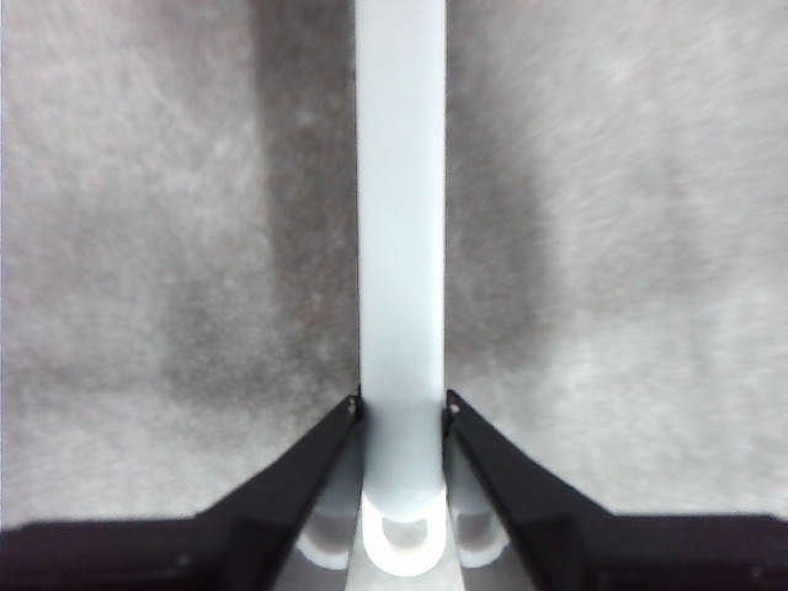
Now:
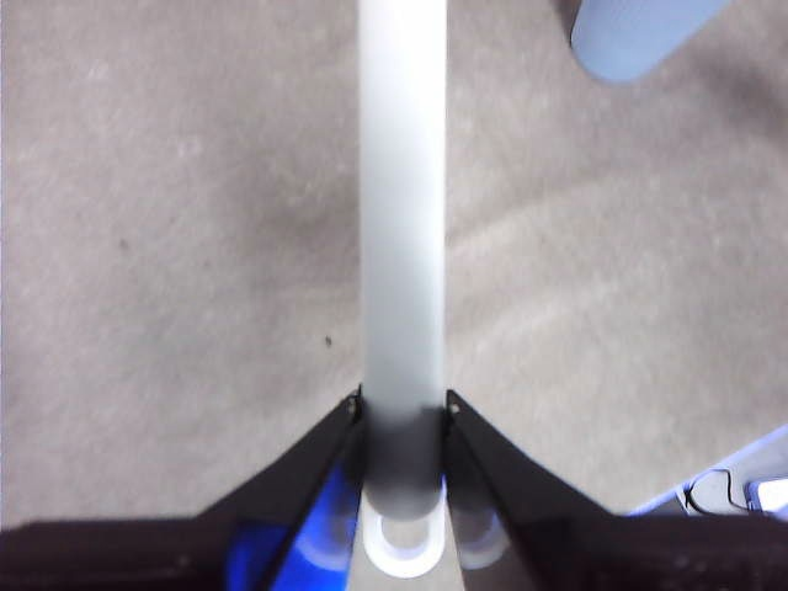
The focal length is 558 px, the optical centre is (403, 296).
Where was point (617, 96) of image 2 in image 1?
out of view
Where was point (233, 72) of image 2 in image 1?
out of view
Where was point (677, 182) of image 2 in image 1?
out of view
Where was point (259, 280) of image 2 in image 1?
[65, 360]
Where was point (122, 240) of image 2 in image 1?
out of view
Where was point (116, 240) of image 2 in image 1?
out of view
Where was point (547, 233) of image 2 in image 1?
[718, 361]
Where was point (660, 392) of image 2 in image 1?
out of view
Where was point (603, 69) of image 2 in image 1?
out of view
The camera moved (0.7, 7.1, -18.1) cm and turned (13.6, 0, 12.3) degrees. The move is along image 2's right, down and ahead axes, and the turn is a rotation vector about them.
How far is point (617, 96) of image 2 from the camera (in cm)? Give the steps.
Same point in image 1: out of view, so can't triangulate
Depth ≈ 35.4 cm
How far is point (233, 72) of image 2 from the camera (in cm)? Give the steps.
Same point in image 1: out of view, so can't triangulate
Depth ≈ 33.4 cm
